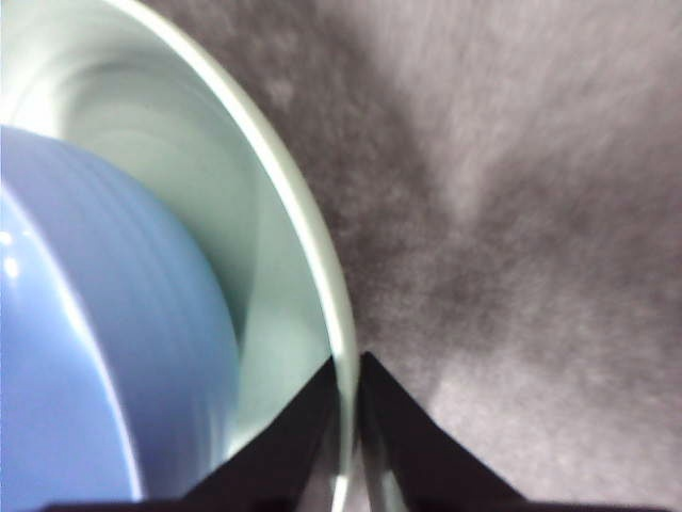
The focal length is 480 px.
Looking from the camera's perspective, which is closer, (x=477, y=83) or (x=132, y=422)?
(x=132, y=422)

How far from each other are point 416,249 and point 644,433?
6.6 centimetres

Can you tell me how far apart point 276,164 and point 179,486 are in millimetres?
69

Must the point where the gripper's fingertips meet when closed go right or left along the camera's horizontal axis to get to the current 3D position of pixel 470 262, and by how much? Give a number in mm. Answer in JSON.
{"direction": "right", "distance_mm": 29}

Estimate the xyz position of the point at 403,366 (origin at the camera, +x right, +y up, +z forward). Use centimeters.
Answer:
(1.5, -3.1, 13.3)

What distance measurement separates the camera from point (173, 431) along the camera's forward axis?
3.79 inches

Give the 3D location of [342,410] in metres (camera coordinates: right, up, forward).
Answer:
(-0.001, -0.033, 0.103)

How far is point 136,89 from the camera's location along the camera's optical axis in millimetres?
143

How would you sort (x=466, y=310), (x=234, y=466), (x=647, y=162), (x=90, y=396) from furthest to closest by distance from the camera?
(x=90, y=396)
(x=466, y=310)
(x=647, y=162)
(x=234, y=466)

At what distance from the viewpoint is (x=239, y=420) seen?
0.149m

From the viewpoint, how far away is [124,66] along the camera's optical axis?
0.140 metres

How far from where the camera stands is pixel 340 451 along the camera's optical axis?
10.6 cm

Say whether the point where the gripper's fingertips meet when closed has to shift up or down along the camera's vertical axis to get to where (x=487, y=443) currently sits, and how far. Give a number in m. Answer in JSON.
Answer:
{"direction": "down", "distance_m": 0.020}

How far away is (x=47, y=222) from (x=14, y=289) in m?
0.106

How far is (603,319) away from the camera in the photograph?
107mm

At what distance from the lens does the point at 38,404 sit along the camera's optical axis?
0.532 ft

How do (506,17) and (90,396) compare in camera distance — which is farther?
(90,396)

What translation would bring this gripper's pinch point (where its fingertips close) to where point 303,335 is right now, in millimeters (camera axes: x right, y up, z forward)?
(-14, 7, 10)

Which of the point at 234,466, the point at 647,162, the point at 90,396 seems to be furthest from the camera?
the point at 90,396

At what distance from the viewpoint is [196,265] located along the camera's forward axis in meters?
0.119

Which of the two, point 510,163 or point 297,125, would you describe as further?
point 297,125

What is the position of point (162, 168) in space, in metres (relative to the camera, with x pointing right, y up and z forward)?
(-0.058, 0.027, 0.149)

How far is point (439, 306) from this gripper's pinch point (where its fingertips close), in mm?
28

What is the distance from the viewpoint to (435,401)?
131 millimetres

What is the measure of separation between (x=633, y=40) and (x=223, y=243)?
11.2cm
